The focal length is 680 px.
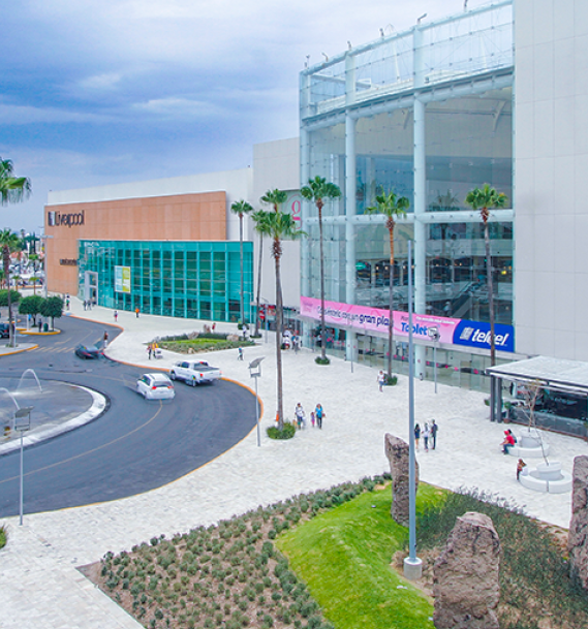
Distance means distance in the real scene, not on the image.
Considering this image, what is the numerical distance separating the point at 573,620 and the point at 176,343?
5007 cm

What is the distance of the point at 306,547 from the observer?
19147mm

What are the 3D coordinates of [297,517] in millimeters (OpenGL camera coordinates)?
(102, -6650, -22079)

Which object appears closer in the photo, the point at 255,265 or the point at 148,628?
the point at 148,628

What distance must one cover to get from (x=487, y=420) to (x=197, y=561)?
21418mm

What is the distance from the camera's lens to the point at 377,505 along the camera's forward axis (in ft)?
74.0

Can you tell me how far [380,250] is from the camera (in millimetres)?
52624

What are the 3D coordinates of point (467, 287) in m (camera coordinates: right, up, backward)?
(11.24, 1.73, -44.58)

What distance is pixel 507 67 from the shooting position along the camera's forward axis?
4031 centimetres

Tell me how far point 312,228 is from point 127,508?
3928 centimetres

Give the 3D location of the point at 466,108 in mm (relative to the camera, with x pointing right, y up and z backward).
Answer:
(11189, 13330, -45002)

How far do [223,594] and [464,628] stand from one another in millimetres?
6296

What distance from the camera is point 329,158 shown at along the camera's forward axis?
193ft

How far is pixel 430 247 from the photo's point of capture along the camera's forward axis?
154ft

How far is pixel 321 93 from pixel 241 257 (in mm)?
20002

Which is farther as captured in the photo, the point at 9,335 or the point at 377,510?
the point at 9,335

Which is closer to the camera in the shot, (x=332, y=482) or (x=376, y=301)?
(x=332, y=482)

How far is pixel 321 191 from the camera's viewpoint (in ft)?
166

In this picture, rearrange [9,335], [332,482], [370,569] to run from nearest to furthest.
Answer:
[370,569] < [332,482] < [9,335]

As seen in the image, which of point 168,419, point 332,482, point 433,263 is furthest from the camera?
point 433,263

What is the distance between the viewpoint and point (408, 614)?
15292 millimetres

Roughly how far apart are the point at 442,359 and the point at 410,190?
12262 millimetres

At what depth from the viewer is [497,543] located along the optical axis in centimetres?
1462
